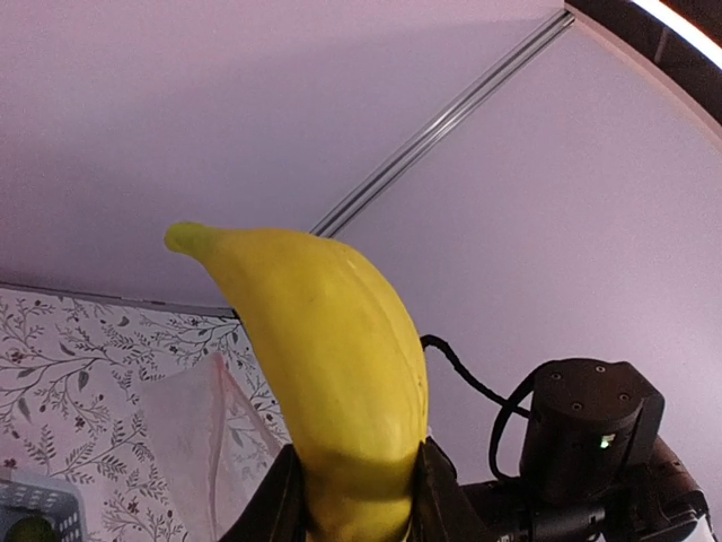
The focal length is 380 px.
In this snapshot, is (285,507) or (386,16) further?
(386,16)

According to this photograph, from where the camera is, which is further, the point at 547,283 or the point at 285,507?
the point at 547,283

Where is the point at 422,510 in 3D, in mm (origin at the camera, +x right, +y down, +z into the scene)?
(15, 55, 74)

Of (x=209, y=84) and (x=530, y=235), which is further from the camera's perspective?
(x=530, y=235)

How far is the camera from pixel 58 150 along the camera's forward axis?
0.308 metres

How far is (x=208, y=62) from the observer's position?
35.0 cm

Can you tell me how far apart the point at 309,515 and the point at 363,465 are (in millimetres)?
23

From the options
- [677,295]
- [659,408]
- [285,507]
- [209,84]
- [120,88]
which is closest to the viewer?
[285,507]

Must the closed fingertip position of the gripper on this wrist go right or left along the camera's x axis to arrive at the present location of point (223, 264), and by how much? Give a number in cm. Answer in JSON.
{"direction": "left", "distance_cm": 3.4}

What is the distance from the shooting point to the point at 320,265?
0.281ft

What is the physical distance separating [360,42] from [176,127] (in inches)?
10.01

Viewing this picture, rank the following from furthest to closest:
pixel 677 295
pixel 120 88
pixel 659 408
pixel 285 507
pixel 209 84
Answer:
pixel 677 295 > pixel 209 84 > pixel 120 88 > pixel 659 408 > pixel 285 507

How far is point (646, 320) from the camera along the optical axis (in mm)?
493

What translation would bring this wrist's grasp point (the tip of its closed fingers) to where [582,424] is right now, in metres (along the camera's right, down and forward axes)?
(0.097, 0.017, 0.044)

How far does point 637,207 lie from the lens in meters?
0.524

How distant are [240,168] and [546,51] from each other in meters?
0.628

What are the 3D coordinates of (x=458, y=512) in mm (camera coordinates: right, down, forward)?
(19, 47, 61)

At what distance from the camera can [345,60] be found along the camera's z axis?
1.493 feet

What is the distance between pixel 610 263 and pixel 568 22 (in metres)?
0.496

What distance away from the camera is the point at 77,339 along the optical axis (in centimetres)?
40.7

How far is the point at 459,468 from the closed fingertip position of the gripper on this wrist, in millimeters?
595

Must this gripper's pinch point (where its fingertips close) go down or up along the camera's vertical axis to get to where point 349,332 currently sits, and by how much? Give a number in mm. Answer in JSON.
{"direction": "up", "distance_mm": 38}

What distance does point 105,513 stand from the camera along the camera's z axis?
284 mm

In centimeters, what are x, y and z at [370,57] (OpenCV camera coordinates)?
(1.8, -28.4, 47.2)

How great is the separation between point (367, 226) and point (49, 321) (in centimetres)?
56.2

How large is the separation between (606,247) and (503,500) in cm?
51.8

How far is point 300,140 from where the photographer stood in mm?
531
